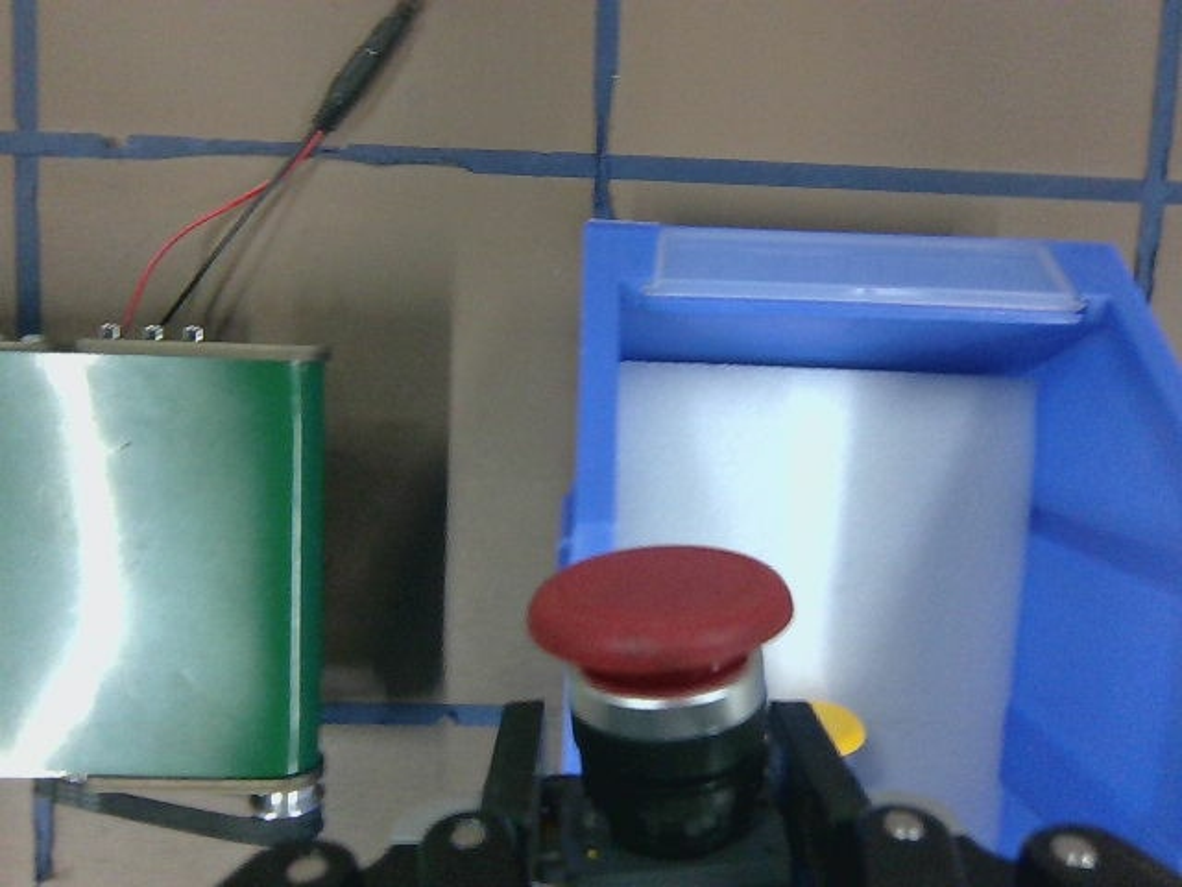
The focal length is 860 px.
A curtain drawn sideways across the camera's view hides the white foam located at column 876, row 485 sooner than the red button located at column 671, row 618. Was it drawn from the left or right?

right

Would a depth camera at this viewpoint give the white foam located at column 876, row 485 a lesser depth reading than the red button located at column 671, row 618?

no

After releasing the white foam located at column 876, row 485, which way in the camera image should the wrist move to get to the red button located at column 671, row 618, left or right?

left

